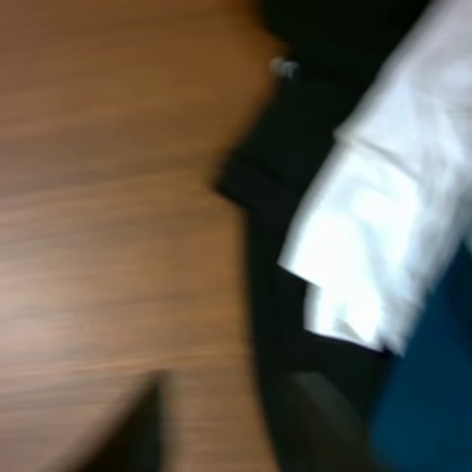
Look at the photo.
Q1. So in this frame, is the gripper off to the right or the left of the blue fabric seen at (438,395)? Return JSON.
A1. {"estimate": "left"}

Q2. If the gripper travels 13 inches the way it's pointing, do its fingertips stop short of the point level with the blue fabric seen at (438,395)? Return JSON.
A2. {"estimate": false}

